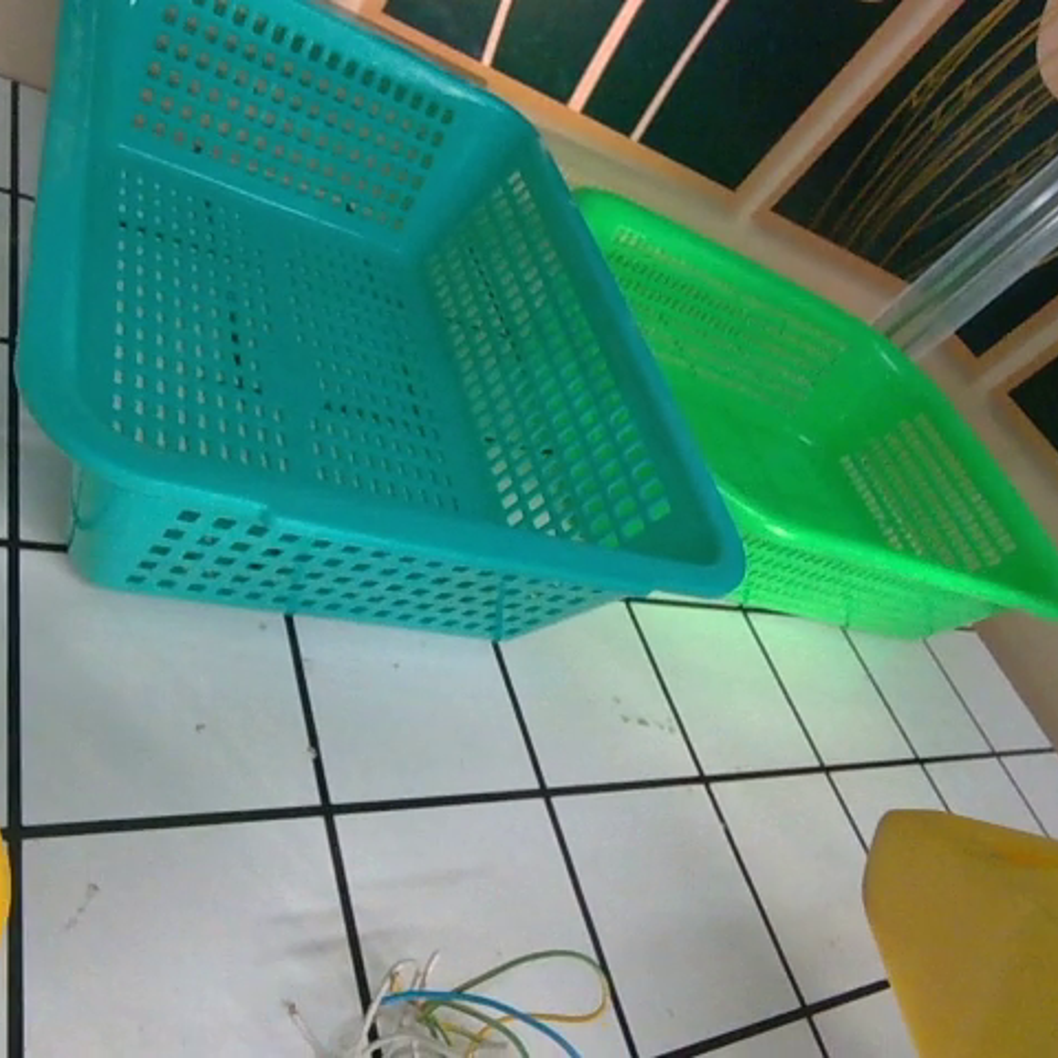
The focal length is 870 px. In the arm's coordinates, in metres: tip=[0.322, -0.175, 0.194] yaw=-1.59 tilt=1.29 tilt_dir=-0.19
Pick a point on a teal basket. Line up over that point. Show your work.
Teal basket: at (340, 369)
Spot straight below the gripper: below the image
Offset right in the image ≈ 0.047 m
Offset up in the image ≈ 0.331 m
Image right, in the arm's axes = (cos(yaw), sin(yaw)) = (cos(-1.59), sin(-1.59)) = (-0.019, -1.000)
Image up, in the arm's axes = (-sin(yaw), cos(yaw)) = (1.000, -0.019)
Move = offset right · image right + offset up · image up = 0.047 · (-0.019, -1.000) + 0.331 · (1.000, -0.019) = (0.330, -0.053) m
Target = tip + move = (0.322, -0.175) + (0.330, -0.053) = (0.652, -0.228) m
Distance to move = √(0.330² + (-0.053)²) = 0.334 m
Already lined up (within 0.02 m)? 0.334 ≥ 0.02, so no
